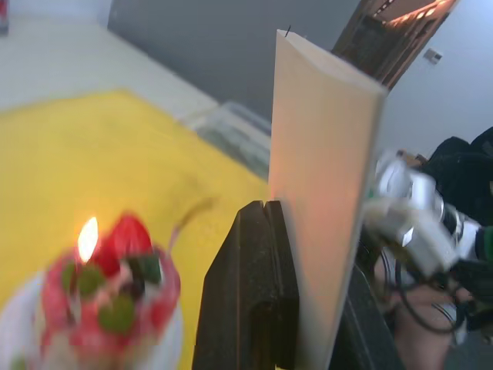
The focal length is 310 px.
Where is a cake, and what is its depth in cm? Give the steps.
Position in the image: (108, 298)
Edge pixels: (41, 287), (177, 301)
Apparent span = √((177 - 41)² + (301 - 287)²) = 137 px
Physical span ≈ 8.0 cm
Depth = focal length · physical span / apparent span = 310 · 8.0 / 137 = 18.1 cm
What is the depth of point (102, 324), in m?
0.166
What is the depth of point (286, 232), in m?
0.070
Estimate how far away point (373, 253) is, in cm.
25.2
